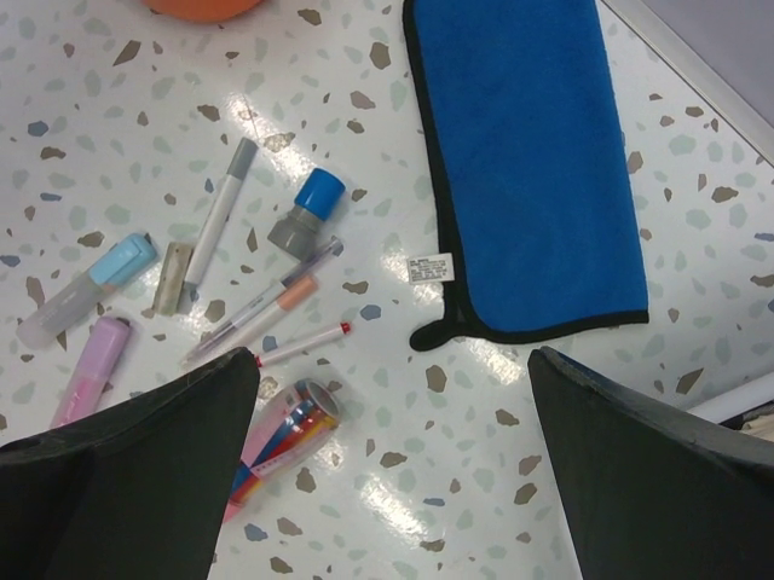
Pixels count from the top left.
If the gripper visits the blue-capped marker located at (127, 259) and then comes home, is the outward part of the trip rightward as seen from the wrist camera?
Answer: no
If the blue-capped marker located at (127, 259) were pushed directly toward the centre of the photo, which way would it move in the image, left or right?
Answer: right
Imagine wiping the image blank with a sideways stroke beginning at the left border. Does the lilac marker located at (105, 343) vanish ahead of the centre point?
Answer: yes
